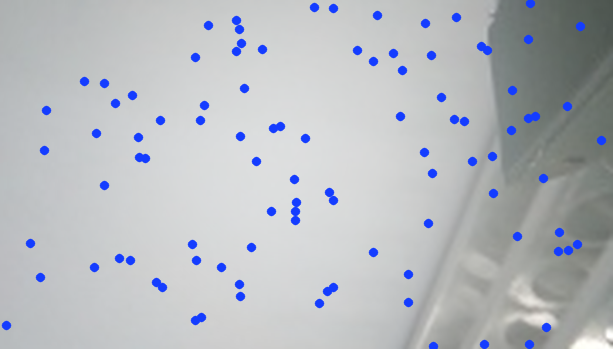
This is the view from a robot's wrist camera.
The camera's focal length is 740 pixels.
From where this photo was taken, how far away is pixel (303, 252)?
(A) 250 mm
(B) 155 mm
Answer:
(A)
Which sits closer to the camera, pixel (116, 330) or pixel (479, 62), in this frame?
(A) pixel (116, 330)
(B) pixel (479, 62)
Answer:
(B)
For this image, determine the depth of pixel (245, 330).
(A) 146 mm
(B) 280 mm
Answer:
(B)
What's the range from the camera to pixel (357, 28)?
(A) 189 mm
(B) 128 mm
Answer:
(A)
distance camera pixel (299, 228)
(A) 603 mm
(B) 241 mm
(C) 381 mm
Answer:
(B)
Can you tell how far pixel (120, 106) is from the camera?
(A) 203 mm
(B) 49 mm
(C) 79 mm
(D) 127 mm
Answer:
(A)
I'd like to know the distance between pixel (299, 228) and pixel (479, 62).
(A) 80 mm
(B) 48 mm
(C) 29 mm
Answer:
(A)
